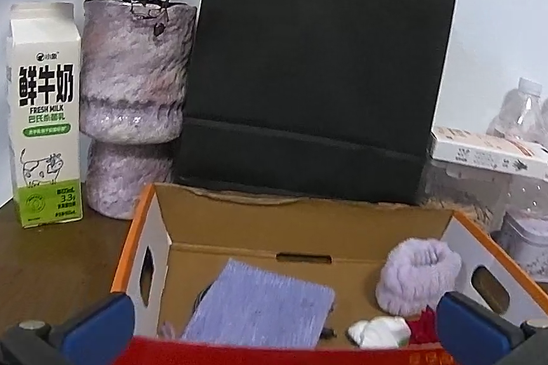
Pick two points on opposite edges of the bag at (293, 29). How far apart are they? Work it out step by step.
Real span ~ 24.6 cm
Endpoints: (199, 12), (444, 57)
Apparent span = sqrt((444 - 199)**2 + (57 - 12)**2) = 249 px
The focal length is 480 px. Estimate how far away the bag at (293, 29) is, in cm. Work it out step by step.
Distance = focal length * real span / apparent span = 480 * 24.6 / 249 = 47.4 cm
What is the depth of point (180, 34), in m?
0.464
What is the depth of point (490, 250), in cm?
42.3
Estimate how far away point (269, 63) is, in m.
0.460
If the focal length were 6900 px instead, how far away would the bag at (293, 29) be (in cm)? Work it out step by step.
Distance = focal length * real span / apparent span = 6900 * 24.6 / 249 = 681.7 cm
